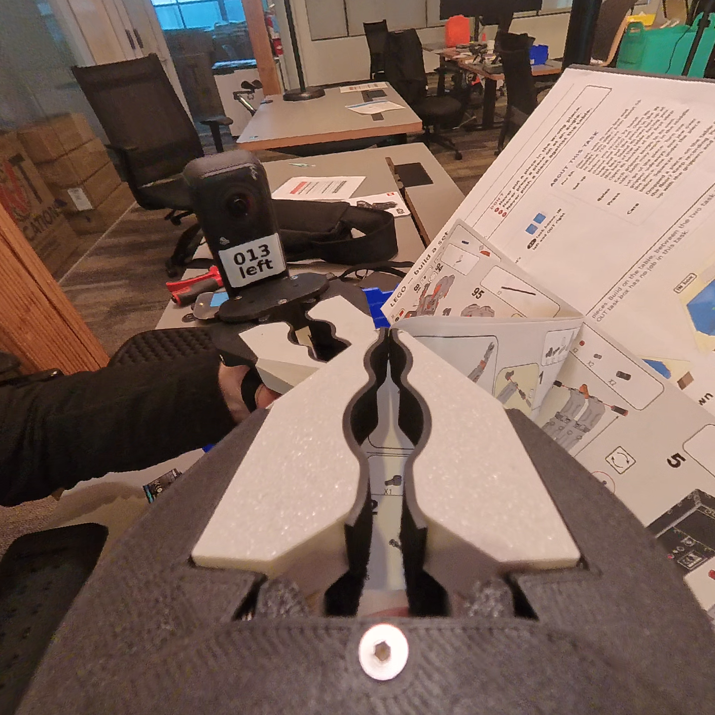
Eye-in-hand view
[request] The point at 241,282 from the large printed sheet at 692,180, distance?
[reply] approximately 0.295 meters
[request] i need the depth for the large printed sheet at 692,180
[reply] approximately 0.242 meters
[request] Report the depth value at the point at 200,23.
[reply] approximately 5.123 meters
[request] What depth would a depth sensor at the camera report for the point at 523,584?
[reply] approximately 0.058 meters
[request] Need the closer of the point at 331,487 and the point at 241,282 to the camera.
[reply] the point at 331,487
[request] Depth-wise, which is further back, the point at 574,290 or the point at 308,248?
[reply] the point at 308,248
